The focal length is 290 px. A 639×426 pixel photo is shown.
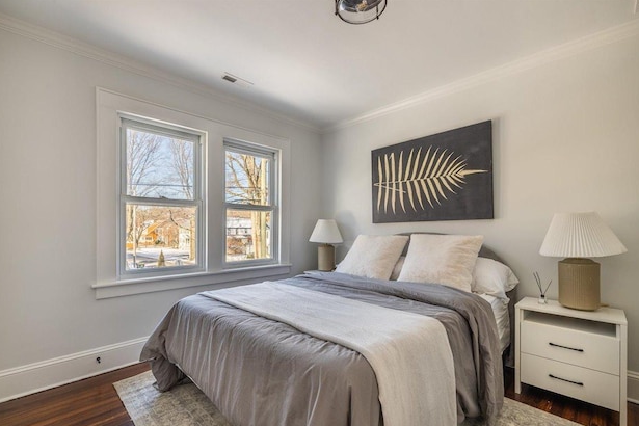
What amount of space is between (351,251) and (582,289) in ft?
5.87

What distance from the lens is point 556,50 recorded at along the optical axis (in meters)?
2.27

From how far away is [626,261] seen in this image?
1997 mm

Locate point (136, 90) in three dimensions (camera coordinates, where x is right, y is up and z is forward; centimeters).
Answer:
(-160, 107, 255)

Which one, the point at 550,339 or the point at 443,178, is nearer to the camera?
the point at 550,339

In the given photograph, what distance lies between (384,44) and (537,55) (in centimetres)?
127

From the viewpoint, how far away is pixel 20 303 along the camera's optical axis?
2.00 meters

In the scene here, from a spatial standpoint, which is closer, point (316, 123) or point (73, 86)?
point (73, 86)

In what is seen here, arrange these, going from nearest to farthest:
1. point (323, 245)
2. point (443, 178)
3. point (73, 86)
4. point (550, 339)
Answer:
1. point (550, 339)
2. point (73, 86)
3. point (443, 178)
4. point (323, 245)

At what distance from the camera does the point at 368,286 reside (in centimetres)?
216

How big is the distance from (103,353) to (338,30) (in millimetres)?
3053

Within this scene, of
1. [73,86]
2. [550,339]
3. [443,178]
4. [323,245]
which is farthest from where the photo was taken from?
[323,245]

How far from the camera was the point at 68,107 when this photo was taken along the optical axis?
2224mm

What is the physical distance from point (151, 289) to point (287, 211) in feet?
5.62

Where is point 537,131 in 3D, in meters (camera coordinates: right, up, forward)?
(1.78, 0.67, 2.38)

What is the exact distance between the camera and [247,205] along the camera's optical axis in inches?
134

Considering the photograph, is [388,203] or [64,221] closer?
[64,221]

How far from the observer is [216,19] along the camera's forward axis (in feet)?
6.50

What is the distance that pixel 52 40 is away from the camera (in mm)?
2144

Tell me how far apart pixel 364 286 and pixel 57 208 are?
2353 mm

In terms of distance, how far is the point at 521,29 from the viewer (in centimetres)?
207

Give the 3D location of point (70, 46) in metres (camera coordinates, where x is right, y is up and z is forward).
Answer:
(-1.89, 1.26, 2.22)

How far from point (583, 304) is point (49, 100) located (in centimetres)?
396
